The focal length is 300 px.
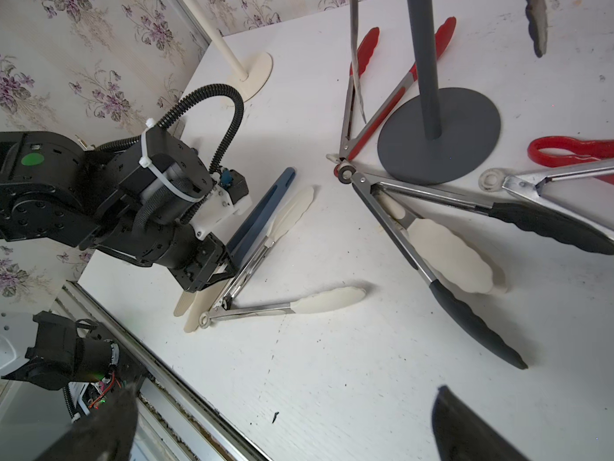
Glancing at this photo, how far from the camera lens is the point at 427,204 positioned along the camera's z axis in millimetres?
370

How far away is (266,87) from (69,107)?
0.448m

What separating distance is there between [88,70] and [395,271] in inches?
30.30

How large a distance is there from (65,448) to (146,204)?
220 millimetres

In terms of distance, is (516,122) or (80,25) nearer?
(516,122)

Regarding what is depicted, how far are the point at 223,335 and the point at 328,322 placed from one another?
0.524 ft

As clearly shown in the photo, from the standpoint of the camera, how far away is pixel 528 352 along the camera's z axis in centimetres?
27.7

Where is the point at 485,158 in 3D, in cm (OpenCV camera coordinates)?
(20.2, -7.6, 36.3)

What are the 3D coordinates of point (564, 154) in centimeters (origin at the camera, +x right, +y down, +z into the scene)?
(26.1, -7.2, 33.3)

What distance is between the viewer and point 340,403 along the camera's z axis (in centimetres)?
31.8

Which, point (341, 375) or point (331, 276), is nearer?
point (341, 375)

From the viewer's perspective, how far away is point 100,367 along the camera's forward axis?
1.456 feet

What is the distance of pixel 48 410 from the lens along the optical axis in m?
0.503

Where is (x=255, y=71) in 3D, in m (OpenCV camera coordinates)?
(-0.117, -0.326, 0.652)

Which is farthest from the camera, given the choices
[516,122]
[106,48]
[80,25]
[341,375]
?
[106,48]

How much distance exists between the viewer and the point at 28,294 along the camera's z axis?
2.002ft

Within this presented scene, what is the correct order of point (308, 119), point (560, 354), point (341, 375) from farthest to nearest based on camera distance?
point (308, 119) → point (341, 375) → point (560, 354)

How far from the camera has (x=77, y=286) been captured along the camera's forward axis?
2.107 feet

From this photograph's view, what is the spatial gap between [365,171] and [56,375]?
511 mm

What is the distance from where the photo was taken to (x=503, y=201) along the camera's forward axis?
1.106ft

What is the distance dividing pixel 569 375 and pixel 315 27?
64.9 centimetres

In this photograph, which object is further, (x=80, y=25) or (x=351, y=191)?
(x=80, y=25)

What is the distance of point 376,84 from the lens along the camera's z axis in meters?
0.485
